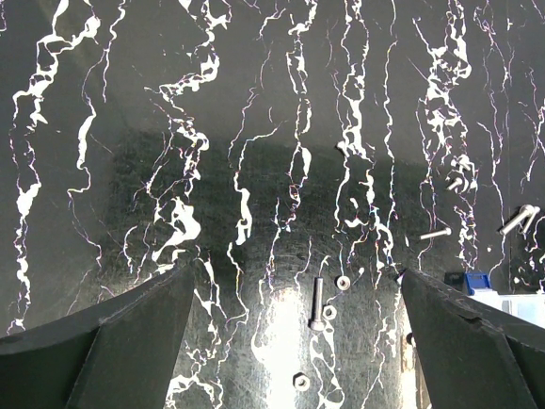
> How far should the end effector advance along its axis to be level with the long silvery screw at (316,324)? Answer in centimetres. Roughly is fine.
approximately 7 centimetres
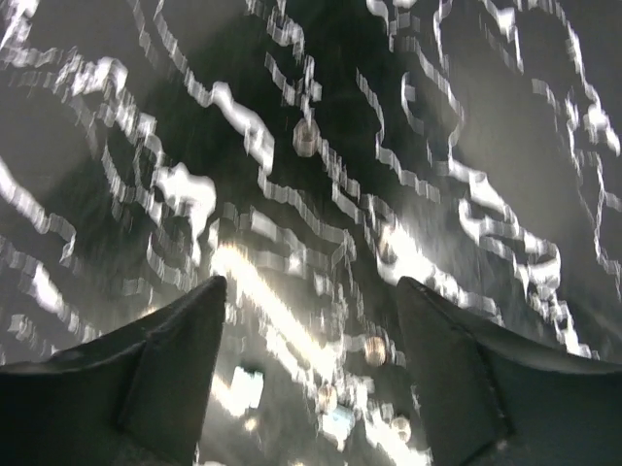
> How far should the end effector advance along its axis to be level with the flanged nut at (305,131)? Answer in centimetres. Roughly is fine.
approximately 10 centimetres
